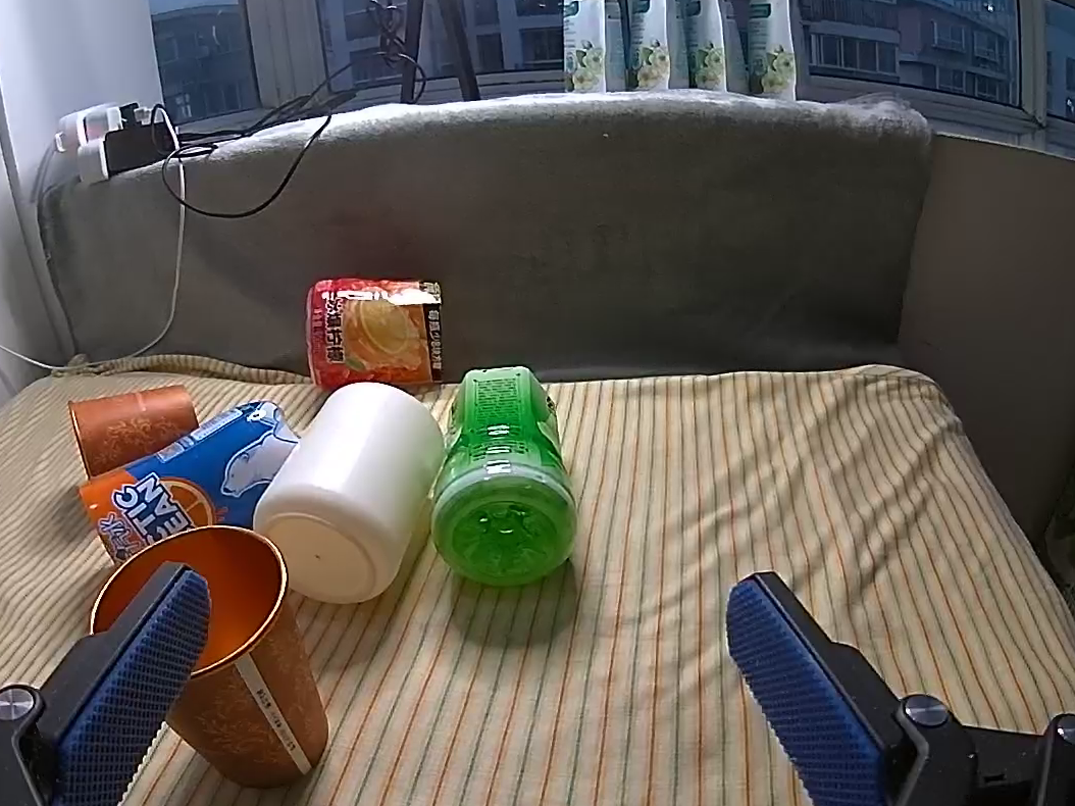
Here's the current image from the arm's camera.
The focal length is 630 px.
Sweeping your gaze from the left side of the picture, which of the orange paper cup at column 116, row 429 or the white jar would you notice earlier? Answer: The orange paper cup.
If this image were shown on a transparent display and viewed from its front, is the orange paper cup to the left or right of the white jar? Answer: Left.
